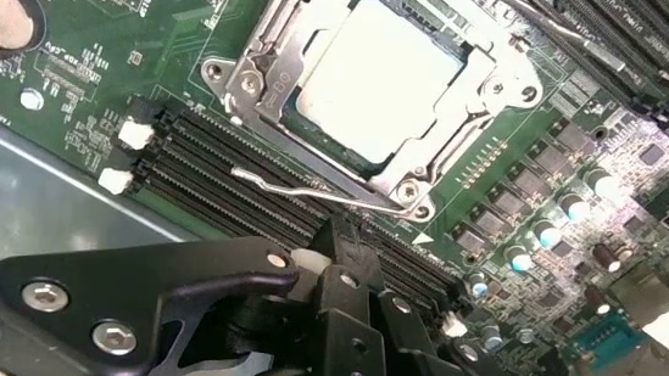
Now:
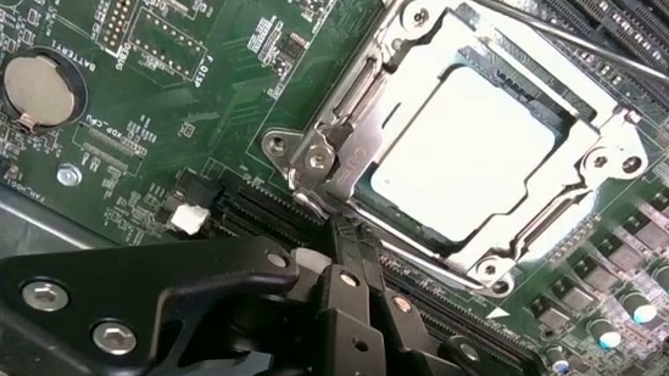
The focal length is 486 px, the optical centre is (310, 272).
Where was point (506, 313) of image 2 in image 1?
[430, 238]
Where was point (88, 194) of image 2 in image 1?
[49, 118]
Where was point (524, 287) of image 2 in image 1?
[444, 213]
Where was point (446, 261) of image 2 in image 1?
[369, 183]
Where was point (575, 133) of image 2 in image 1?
[473, 60]
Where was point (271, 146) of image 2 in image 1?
[210, 74]
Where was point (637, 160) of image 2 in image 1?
[534, 90]
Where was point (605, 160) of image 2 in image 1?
[501, 87]
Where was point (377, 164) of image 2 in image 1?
[300, 88]
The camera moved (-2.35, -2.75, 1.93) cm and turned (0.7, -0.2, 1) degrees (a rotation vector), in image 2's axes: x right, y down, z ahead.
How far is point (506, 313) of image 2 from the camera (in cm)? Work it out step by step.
Same point in image 1: (430, 238)
Lens distortion: small
With the camera's turn undone = (430, 238) rotated by (-0.7, 0.2, -1) degrees = (431, 242)
Disparity in x = 431 - 506 = -75 px
Pixels from centre = 431 - 310 = 121 px
Depth = (focal length * move right - pixels from centre * move ahead) / disparity = (486 * (-2.35) - 121 * 1.93) / (-75) = (-1142.1 - 233.53) / (-75) = -1375.63 / (-75) = 18.3 cm
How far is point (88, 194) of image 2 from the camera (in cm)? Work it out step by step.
Same point in image 1: (49, 118)
Lens distortion: small
With the camera's turn undone = (49, 118) rotated by (-0.7, 0.2, -1) degrees = (50, 129)
Disparity in y = 129 - 194 = -65 px
Pixels from centre = 129 - 272 = -143 px
Depth = (focal length * move down - pixels from centre * move ahead) / disparity = (486 * (-2.75) - (-143) * 1.93) / (-65) = (-1336.5 - (-275.99)) / (-65) = -1060.51 / (-65) = 16.3 cm
